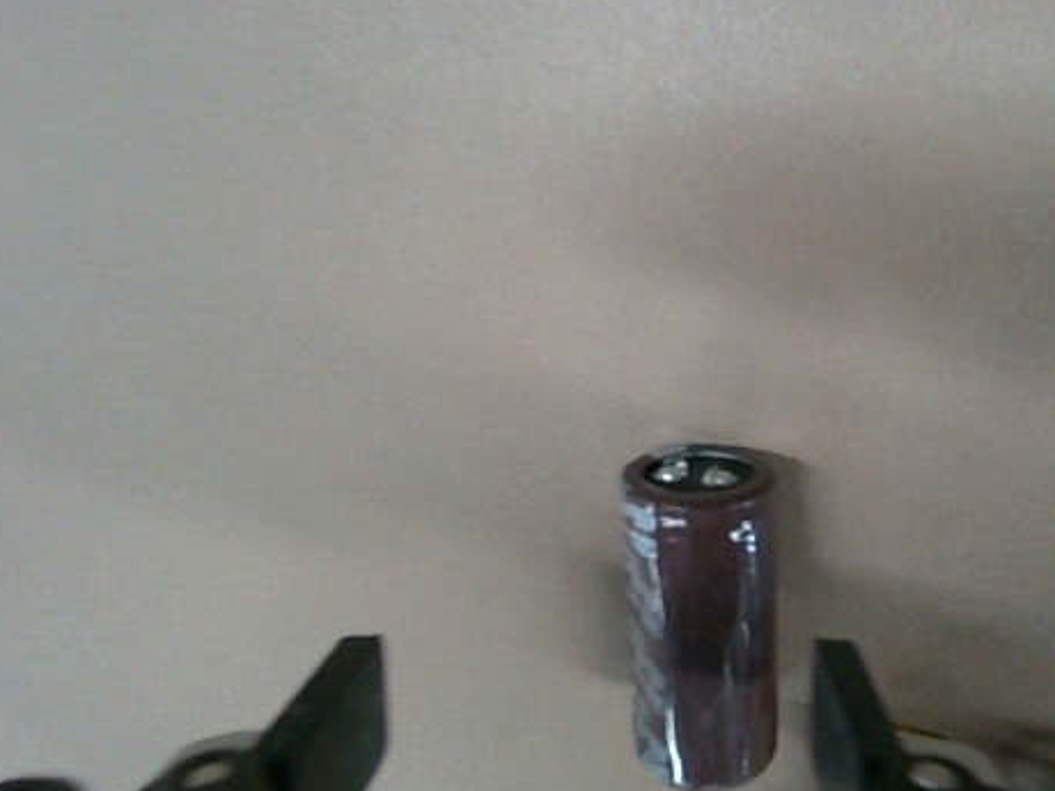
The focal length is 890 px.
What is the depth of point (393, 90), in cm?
17.7
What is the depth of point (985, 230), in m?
0.158
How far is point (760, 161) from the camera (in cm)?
16.4
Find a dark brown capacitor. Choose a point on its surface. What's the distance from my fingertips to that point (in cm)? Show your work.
Where the fingertips would meet: pixel (596, 701), depth ≈ 16.4 cm
Dark brown capacitor: pixel (702, 633), depth ≈ 16.0 cm
Forward = object depth − fingertip depth = 16.0 − 16.4 = -0.4 cm
Right of the fingertips ≈ 2.0 cm
Down from the fingertips ≈ -1.4 cm
Total distance = √(forward² + right² + down²) = √((-0.4)² + 2.0² + (-1.4)²) = 2.5 cm
